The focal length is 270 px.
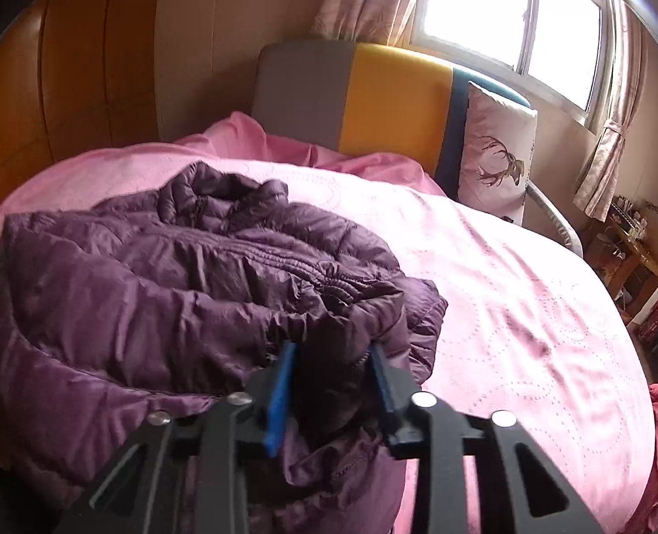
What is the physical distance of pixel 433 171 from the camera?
3.113ft

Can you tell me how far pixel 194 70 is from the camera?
1074 mm

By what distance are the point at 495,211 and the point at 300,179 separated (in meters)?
0.754

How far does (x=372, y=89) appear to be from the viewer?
2.758 feet

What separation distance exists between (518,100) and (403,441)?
1.264 meters

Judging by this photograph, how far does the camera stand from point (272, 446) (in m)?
0.062

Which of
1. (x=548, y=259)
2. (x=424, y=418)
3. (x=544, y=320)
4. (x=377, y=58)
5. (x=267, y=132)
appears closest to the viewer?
(x=424, y=418)

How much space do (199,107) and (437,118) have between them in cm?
125.0

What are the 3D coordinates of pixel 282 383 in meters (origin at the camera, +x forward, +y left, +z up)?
(0.092, 0.017, -0.043)

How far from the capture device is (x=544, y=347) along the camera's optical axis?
10.29 inches

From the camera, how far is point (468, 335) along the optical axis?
26.2 cm

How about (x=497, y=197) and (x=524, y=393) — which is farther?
(x=497, y=197)

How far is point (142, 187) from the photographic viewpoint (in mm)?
424

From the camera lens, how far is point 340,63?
814mm

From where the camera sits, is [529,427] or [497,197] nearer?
[529,427]

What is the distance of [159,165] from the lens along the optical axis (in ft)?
1.657

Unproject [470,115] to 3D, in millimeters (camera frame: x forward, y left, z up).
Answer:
(772, -508, 556)

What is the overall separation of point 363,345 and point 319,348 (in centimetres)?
2.1

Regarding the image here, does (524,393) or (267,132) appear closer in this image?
(524,393)

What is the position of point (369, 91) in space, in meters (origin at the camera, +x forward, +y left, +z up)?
(0.846, -0.148, 0.654)

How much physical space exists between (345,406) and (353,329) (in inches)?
1.48

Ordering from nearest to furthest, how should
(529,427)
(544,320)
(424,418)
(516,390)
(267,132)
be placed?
(424,418) → (529,427) → (516,390) → (544,320) → (267,132)

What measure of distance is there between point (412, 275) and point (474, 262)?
0.113 m
